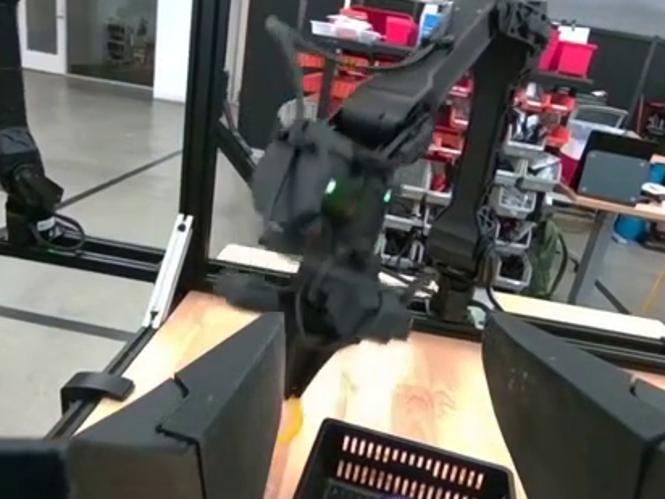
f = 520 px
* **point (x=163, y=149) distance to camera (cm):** 429.8
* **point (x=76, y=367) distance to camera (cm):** 180.1
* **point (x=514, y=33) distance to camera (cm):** 54.1
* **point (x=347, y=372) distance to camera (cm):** 59.8
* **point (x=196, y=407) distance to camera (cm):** 6.6
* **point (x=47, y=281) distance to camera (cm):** 229.1
